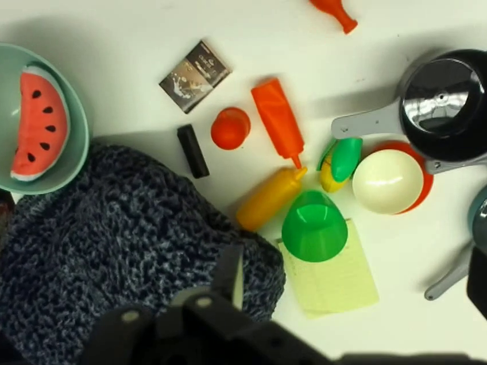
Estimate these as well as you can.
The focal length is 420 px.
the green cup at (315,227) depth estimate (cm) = 53.6
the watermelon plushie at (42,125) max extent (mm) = 113
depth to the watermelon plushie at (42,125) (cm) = 48.5
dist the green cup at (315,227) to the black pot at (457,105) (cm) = 21.9
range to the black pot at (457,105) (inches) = 19.0
